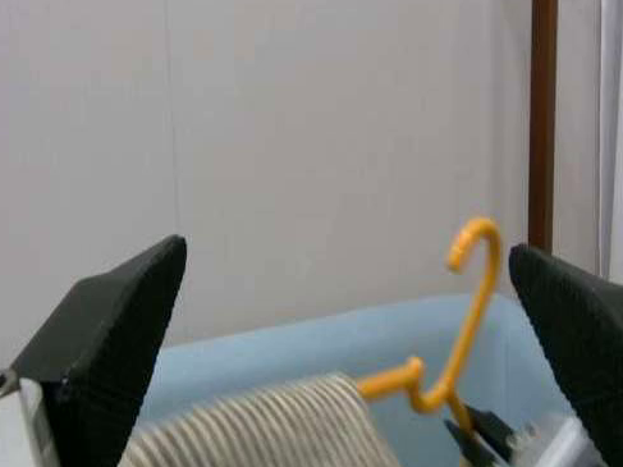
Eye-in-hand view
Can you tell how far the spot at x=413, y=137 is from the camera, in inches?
34.0 inches.

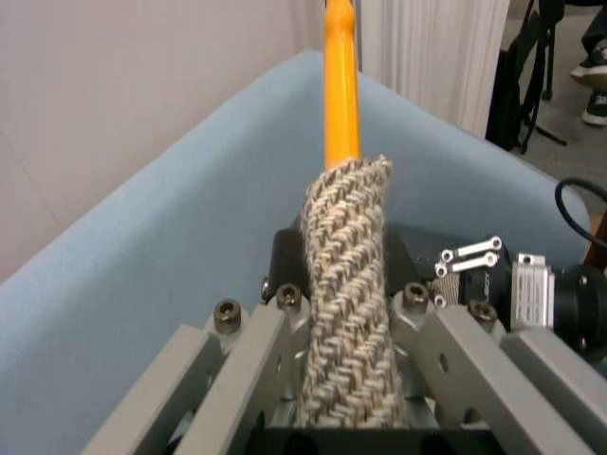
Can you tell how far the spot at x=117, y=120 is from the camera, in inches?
21.0 inches.

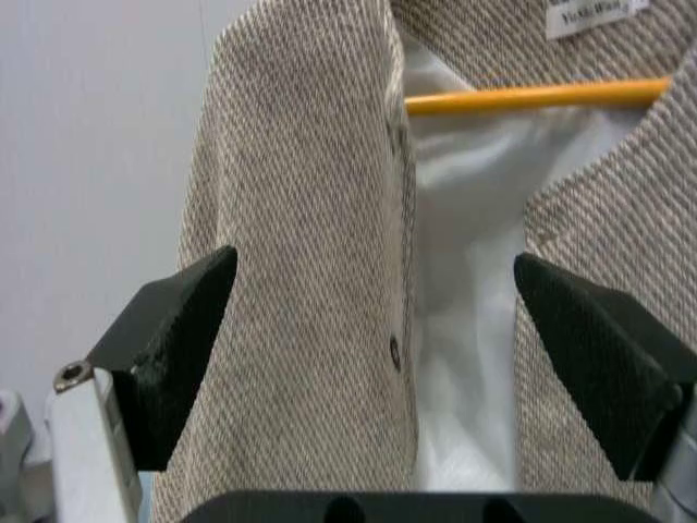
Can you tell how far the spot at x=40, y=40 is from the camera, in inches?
16.0 inches.

